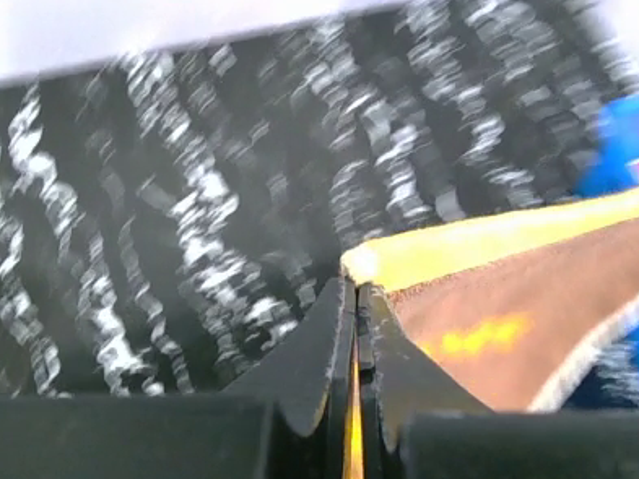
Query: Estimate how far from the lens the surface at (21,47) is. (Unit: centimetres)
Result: It's 62.8 cm away.
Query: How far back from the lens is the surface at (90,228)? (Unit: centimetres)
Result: About 59.9 cm from the camera.
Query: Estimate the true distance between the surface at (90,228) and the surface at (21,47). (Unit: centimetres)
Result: That's roughly 19.5 cm.
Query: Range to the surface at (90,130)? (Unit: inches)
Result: Somewhere near 25.3 in.
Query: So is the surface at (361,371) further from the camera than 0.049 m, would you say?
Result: Yes
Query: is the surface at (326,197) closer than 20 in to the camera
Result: No
